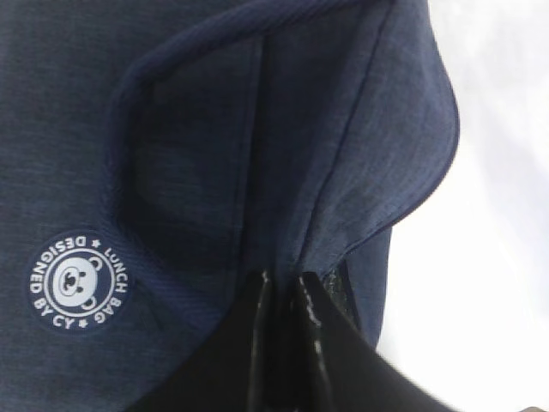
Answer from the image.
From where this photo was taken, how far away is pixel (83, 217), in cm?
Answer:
The distance between the lens and pixel (83, 217) is 13.5 centimetres.
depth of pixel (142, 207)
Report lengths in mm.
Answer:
Looking through the camera, pixel (142, 207) is about 139 millimetres away.
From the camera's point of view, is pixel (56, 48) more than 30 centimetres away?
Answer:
no
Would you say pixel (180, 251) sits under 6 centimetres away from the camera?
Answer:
no
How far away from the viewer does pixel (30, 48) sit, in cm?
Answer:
The camera is separated from pixel (30, 48) by 13.6 centimetres.
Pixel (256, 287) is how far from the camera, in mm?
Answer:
The range from the camera to pixel (256, 287) is 104 millimetres.
